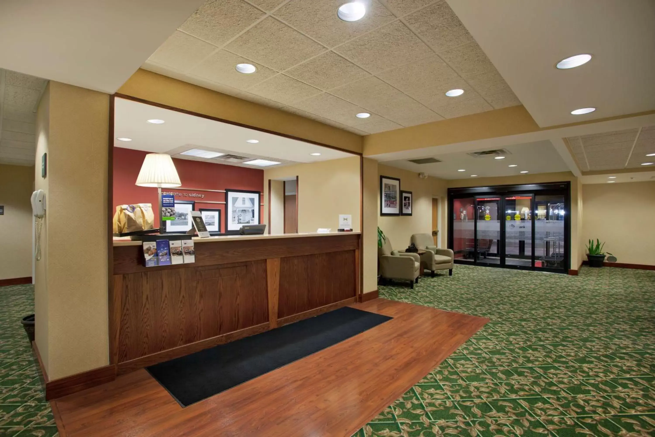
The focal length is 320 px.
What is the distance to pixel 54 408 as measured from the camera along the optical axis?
2350 mm

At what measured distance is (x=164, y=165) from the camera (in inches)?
138

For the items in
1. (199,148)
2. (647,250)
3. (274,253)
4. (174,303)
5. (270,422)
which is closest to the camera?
(270,422)

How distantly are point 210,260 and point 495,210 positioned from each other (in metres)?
9.00

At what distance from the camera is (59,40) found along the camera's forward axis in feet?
6.07

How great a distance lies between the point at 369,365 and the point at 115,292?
2.41 meters

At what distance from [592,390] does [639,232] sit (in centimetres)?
967

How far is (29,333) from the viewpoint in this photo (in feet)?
10.9

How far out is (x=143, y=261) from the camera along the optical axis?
2994 millimetres

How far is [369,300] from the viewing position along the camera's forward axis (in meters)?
5.60

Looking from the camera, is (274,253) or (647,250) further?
(647,250)

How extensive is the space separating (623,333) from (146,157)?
6.02m

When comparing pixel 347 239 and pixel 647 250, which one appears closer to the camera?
pixel 347 239

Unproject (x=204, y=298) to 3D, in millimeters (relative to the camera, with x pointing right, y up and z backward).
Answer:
(-1322, -857, -3455)

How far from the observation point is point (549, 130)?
3.89 m

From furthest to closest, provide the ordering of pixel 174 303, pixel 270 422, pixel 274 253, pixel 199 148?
1. pixel 199 148
2. pixel 274 253
3. pixel 174 303
4. pixel 270 422

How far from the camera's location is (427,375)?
2.88 m

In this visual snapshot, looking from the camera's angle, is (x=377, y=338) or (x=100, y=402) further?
(x=377, y=338)

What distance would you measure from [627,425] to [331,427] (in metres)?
2.01

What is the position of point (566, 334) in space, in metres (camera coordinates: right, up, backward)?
(2.89, -1.41, -3.91)

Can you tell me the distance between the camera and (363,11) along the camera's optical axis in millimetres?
2129

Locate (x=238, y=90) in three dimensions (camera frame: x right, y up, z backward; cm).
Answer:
(-97, 139, -351)

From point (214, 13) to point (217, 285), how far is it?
8.48 feet
